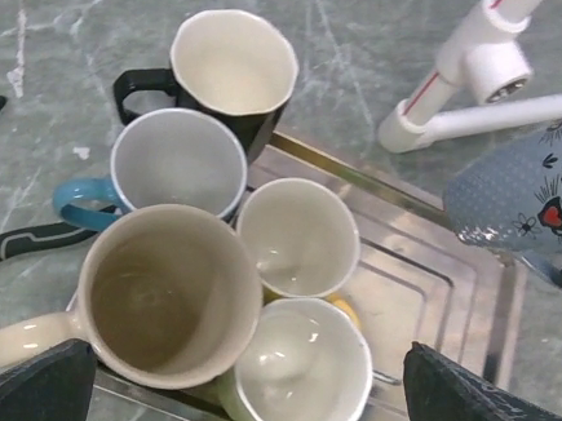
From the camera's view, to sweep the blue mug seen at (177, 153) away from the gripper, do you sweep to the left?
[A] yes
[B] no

[A] yes

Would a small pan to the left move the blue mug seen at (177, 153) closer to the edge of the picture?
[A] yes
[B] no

[B] no

